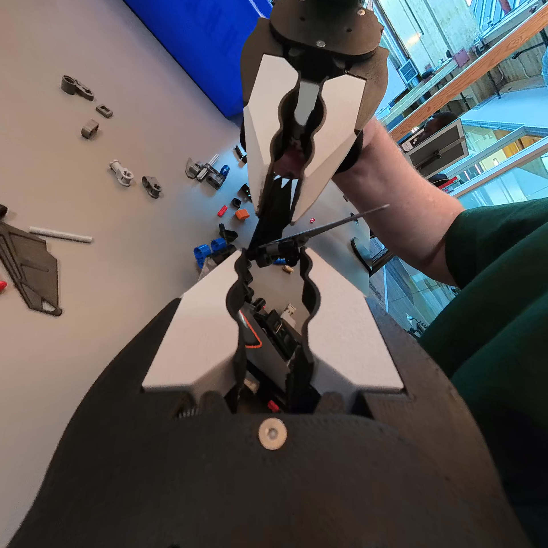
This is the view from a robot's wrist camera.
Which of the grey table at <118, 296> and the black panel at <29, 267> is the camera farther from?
I'd go with the grey table.
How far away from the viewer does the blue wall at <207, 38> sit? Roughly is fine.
Looks like 259 mm.
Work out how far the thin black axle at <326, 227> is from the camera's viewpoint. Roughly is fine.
The thin black axle at <326, 227> sits about 140 mm away.
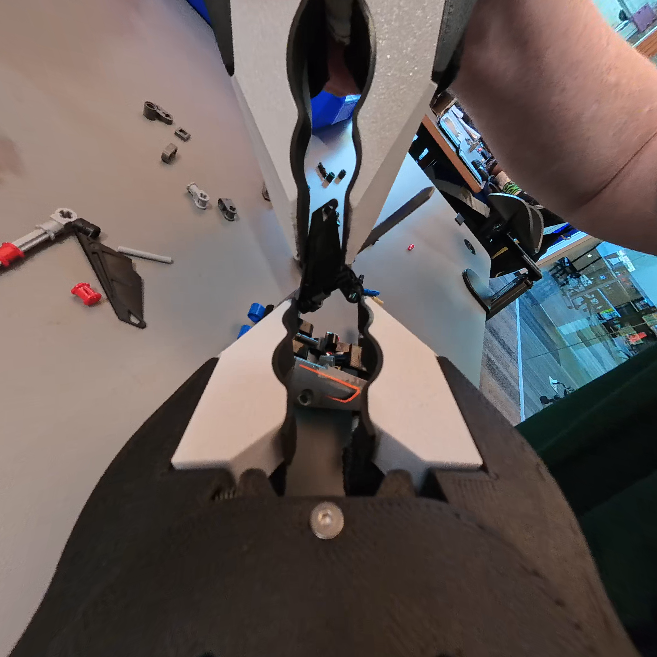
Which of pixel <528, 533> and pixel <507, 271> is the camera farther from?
I'd go with pixel <507, 271>.
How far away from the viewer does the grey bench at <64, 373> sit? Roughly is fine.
Looks like 110 mm.
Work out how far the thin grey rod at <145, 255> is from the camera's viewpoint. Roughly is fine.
The thin grey rod at <145, 255> sits about 146 mm away.
